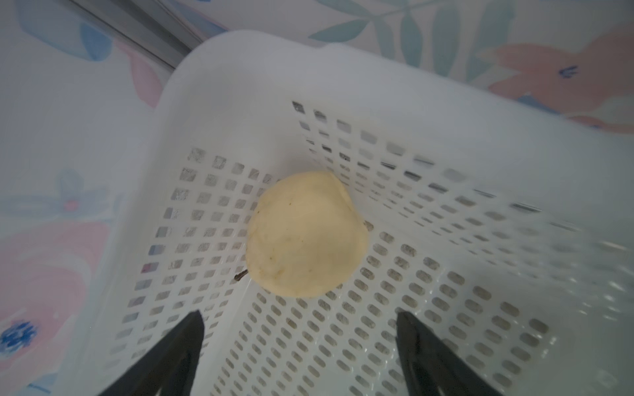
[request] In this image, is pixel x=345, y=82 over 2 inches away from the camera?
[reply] Yes.
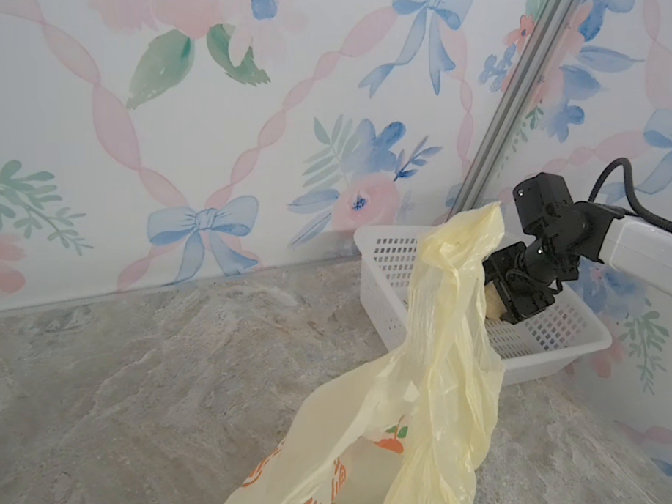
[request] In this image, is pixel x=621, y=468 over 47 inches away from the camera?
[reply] No.
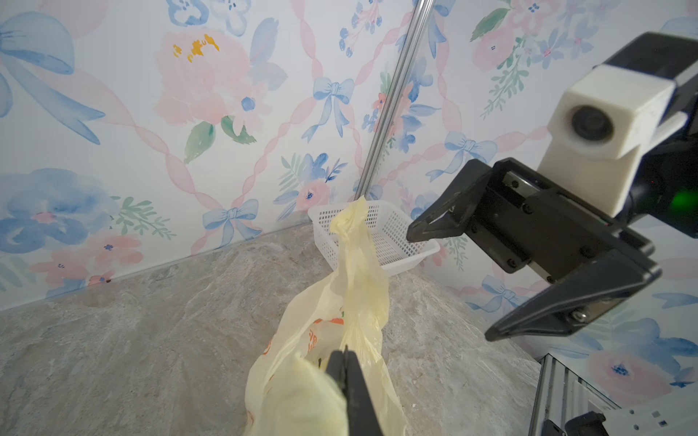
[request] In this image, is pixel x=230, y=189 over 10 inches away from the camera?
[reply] Yes.
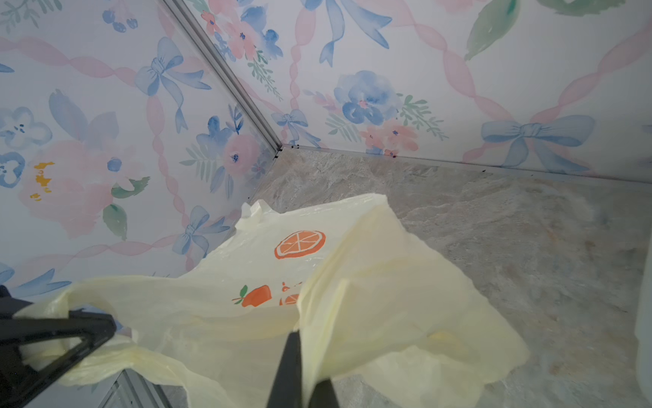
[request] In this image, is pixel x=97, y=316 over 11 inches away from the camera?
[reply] No.
